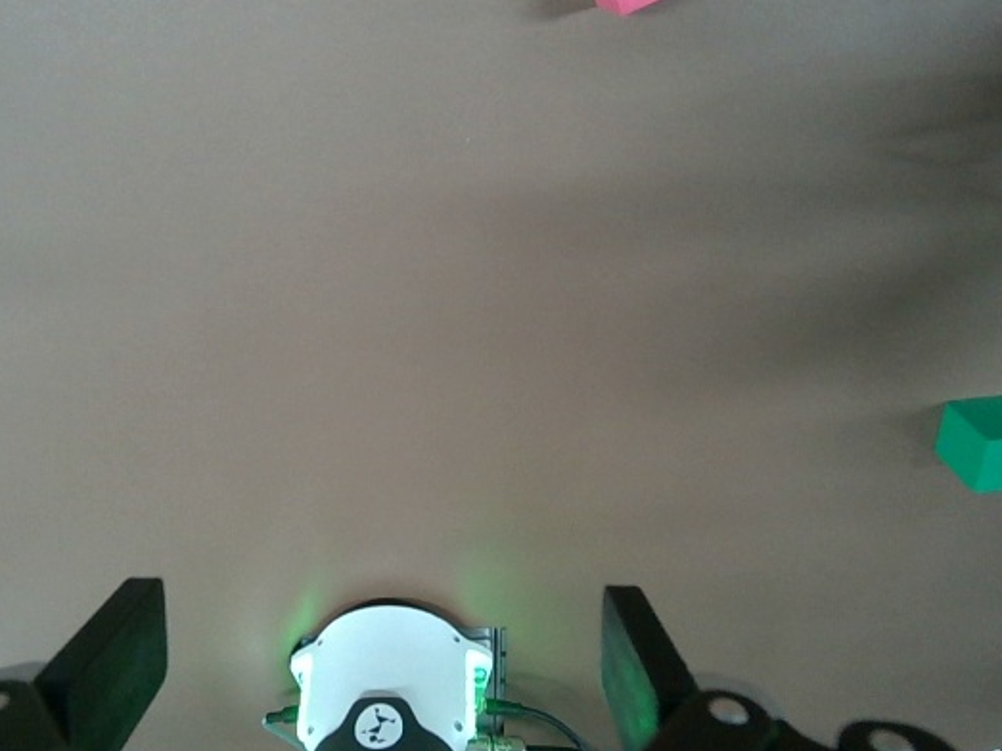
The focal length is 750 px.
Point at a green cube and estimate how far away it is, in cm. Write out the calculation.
Position in the image: (989, 433)
Opposite edges: (986, 397), (986, 491)
Size in pixels = 491 - 397 = 94 px
True size ~ 7.1 cm
Distance = focal length * true size / size in pixels = 750 * 7.1 / 94 = 56.6 cm
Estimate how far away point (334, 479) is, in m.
0.601
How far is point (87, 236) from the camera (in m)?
0.499
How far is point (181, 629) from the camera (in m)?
0.687
